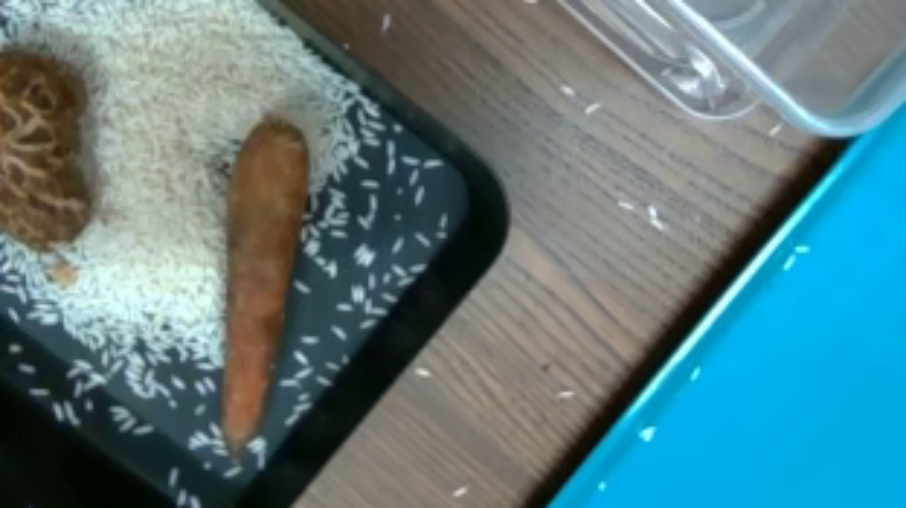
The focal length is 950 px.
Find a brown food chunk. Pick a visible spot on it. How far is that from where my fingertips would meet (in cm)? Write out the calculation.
Where the fingertips would meet: at (464, 499), depth ≈ 9.5 cm
Brown food chunk: at (27, 94), depth ≈ 30.9 cm
Ahead = object depth − fingertip depth = 30.9 − 9.5 = 21.4 cm
Right of the fingertips ≈ -14.6 cm
Down from the fingertips ≈ -5.7 cm
Distance = √(ahead² + right² + down²) = √(21.4² + (-14.6)² + (-5.7)²) = 26.5 cm
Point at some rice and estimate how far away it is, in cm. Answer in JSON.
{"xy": [190, 62], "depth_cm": 33.5}
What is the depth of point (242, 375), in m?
0.342
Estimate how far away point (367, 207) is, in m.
0.348
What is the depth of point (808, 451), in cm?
37.5
